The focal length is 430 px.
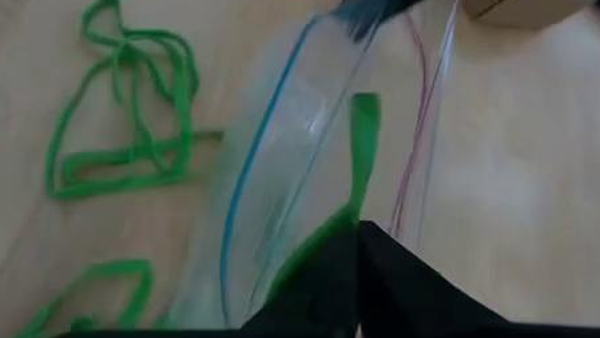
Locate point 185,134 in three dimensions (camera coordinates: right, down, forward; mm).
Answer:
(-56, -17, 214)

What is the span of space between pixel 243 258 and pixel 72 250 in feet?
0.243

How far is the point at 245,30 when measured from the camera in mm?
248

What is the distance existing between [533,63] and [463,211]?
18.4 centimetres

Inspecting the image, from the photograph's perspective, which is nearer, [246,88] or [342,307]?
[342,307]

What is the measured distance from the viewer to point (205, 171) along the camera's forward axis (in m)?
0.214

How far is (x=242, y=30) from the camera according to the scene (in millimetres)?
248

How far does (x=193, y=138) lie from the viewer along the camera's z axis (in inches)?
8.50

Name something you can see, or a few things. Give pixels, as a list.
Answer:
- green rubber band [364, 144]

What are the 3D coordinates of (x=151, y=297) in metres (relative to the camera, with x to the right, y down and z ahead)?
(-0.063, 0.055, 0.188)

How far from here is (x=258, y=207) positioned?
0.224 meters

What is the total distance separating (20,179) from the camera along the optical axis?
0.177 metres

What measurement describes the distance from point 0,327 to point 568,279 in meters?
0.349

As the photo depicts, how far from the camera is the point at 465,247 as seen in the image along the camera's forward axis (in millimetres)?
280

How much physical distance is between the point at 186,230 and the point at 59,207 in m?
0.053

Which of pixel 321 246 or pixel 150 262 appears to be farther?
pixel 150 262

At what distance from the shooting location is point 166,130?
211mm

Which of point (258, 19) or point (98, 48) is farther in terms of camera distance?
point (258, 19)
